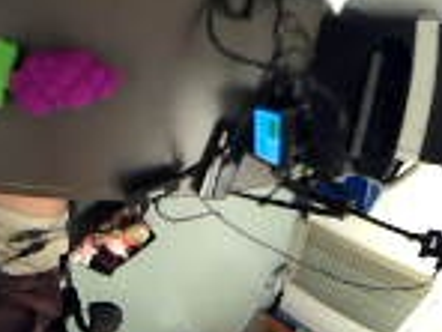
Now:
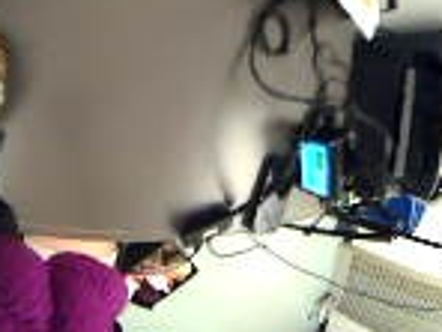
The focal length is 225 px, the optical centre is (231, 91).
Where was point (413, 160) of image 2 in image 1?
[370, 141]
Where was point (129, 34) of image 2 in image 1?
out of view
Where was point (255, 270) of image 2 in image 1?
[210, 237]
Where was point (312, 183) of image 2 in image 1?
[263, 152]
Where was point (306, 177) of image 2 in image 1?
[258, 145]
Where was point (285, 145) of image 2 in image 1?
[239, 110]
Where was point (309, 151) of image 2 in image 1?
[262, 118]
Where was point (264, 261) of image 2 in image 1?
[218, 228]
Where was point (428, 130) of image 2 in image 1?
[387, 114]
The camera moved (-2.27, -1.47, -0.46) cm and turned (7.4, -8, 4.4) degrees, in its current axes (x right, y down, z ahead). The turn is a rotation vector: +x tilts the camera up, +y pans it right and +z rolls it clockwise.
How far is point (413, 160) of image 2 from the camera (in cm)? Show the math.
Match in image 1: (370, 141)
Lens distortion: too large to triangulate
Depth ~ 71.4 cm
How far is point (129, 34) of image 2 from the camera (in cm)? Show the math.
Match in image 1: out of view, so can't triangulate
Depth ~ 27.2 cm
